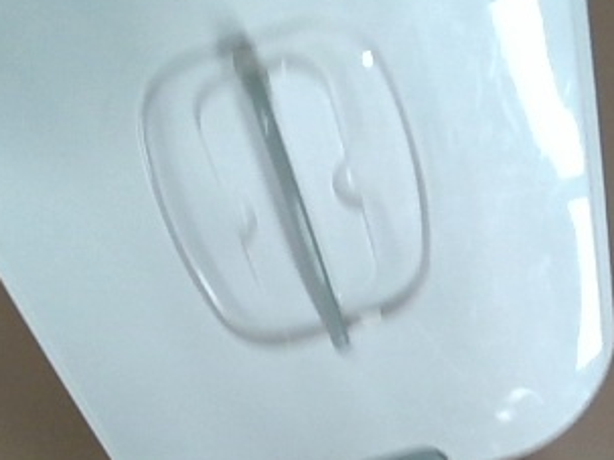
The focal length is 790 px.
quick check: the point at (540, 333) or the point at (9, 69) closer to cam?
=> point at (9, 69)
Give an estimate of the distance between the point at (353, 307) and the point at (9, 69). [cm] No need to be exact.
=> 15
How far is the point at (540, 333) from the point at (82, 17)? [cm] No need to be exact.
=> 22
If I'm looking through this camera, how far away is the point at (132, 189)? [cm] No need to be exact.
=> 30
